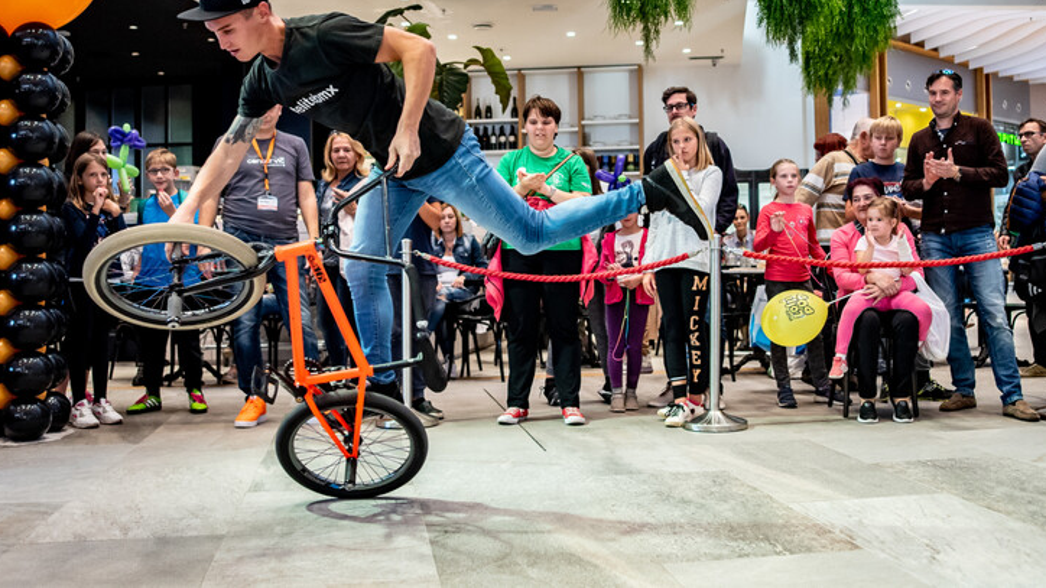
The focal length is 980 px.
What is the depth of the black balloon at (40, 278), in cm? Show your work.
Edges: (7, 280), (66, 280)
Real size ≈ 24.0 cm
Apparent size = 66 − 7 = 59 px
Depth = focal length × real size / apparent size = 980 × 24.0 / 59 = 398.6 cm
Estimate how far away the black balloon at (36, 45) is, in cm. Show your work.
Edges: (9, 39), (63, 39)
Real size ≈ 22.3 cm
Apparent size = 63 − 9 = 54 px
Depth = focal length × real size / apparent size = 980 × 22.3 / 54 = 404.7 cm
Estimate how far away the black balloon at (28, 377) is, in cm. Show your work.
Edges: (3, 375), (53, 375)
Real size ≈ 20.3 cm
Apparent size = 53 − 3 = 50 px
Depth = focal length × real size / apparent size = 980 × 20.3 / 50 = 397.9 cm
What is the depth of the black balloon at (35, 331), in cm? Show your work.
Edges: (3, 332), (59, 332)
Real size ≈ 23.0 cm
Apparent size = 59 − 3 = 56 px
Depth = focal length × real size / apparent size = 980 × 23.0 / 56 = 402.5 cm
